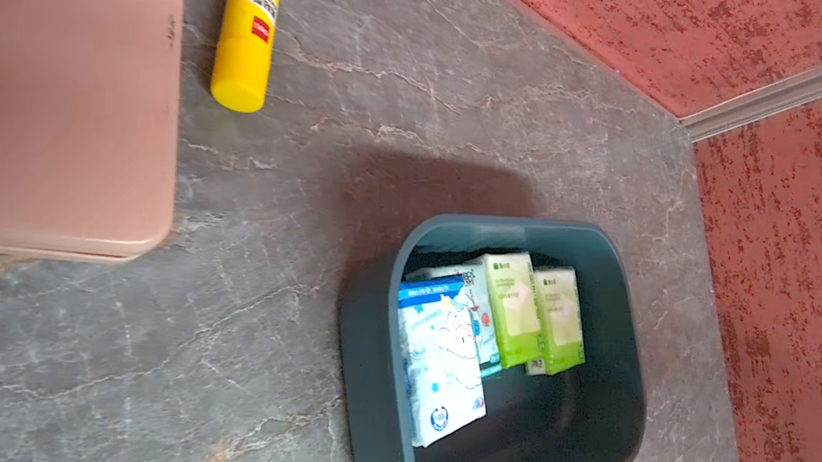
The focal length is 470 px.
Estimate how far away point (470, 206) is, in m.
0.36
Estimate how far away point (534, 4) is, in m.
0.52
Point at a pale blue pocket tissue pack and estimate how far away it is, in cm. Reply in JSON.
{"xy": [445, 394], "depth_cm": 23.2}
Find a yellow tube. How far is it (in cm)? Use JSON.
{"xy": [240, 76], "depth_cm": 23.0}
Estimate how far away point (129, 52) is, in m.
0.19
